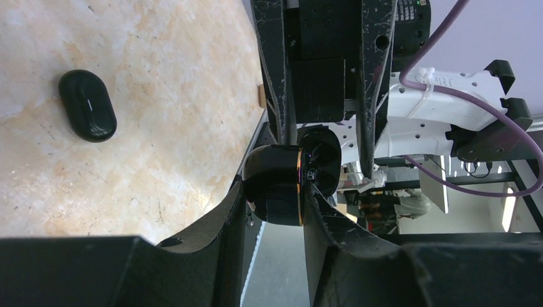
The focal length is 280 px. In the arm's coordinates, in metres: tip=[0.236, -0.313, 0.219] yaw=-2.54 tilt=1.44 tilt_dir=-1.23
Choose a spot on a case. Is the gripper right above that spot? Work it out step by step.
Case: at (272, 182)
Where the gripper would land: (62, 219)
Offset right in the picture ≈ -0.020 m, after correcting for the viewing angle (in raw pixels, the point is right of the landing spot)
Offset up in the picture ≈ -0.002 m
Picture right, in the arm's axes = (cos(yaw), sin(yaw)) = (cos(-2.54), sin(-2.54)) = (-0.824, -0.566)
Picture up, in the arm's axes = (-sin(yaw), cos(yaw)) = (0.566, -0.824)
Move = offset right × picture right + offset up × picture up = -0.020 × (-0.824, -0.566) + (-0.002) × (0.566, -0.824) = (0.015, 0.013) m
Target = tip + move = (0.236, -0.313) + (0.015, 0.013) = (0.251, -0.300) m
Length of the move = √(0.015² + 0.013²) = 0.01985 m
Lined up (within 0.02 m)? 0.01985 < 0.02, so yes
